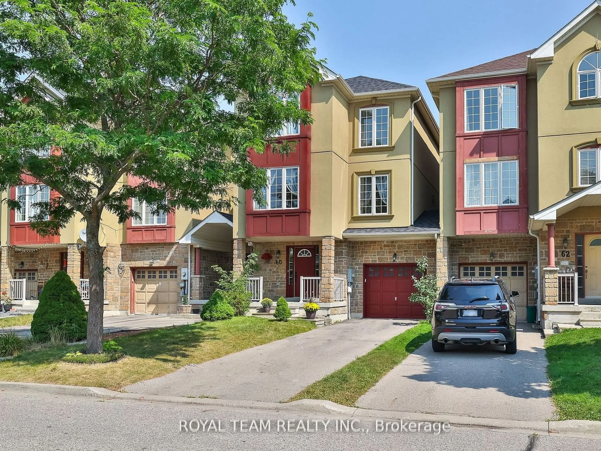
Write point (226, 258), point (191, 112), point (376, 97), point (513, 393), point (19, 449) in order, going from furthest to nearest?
1. point (226, 258)
2. point (376, 97)
3. point (191, 112)
4. point (513, 393)
5. point (19, 449)

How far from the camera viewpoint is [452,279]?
45.2ft

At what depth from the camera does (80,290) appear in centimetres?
2650

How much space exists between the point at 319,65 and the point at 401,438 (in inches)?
363

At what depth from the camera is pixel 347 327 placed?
768 inches

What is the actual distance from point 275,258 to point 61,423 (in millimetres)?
16495

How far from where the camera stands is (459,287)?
12846 millimetres

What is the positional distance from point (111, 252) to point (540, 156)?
18661 millimetres

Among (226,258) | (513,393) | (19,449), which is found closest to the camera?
(19,449)

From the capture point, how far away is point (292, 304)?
70.2 feet

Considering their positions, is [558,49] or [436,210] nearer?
[558,49]

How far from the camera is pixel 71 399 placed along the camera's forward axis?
945cm

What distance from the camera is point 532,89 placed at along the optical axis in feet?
67.3

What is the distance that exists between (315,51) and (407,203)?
34.7 ft

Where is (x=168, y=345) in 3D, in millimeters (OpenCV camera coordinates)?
(-3205, 2898, 14107)

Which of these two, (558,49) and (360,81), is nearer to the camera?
(558,49)

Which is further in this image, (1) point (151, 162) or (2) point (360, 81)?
(2) point (360, 81)

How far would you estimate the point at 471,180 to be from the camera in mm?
20792

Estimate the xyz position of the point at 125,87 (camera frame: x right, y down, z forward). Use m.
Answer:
(-3.24, -2.56, 10.83)

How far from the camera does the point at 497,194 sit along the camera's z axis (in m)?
20.4

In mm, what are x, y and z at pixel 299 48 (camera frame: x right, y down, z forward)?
(-18, -3871, 12645)

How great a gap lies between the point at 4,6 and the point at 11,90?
62.0 inches

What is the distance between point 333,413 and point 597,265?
14.4 meters
